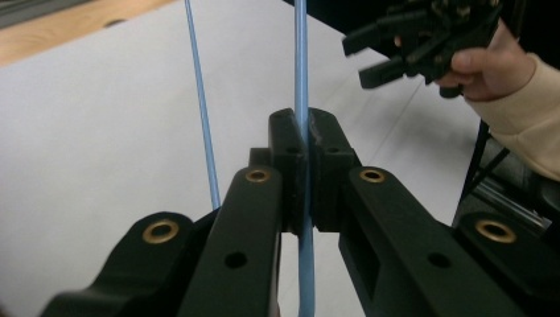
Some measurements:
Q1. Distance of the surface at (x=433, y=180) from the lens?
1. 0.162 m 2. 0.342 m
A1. 2. 0.342 m

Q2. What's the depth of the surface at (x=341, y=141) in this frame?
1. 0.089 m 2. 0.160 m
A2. 1. 0.089 m

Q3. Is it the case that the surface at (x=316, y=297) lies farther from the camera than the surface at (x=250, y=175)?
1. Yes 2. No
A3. 1. Yes

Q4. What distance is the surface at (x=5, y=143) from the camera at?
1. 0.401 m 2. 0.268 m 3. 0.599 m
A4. 2. 0.268 m

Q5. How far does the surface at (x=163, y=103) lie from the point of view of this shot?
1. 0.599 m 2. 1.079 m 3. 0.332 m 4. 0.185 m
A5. 3. 0.332 m

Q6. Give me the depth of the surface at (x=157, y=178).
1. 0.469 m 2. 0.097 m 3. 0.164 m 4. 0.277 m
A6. 4. 0.277 m

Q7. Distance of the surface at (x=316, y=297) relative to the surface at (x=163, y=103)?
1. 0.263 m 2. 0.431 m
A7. 1. 0.263 m

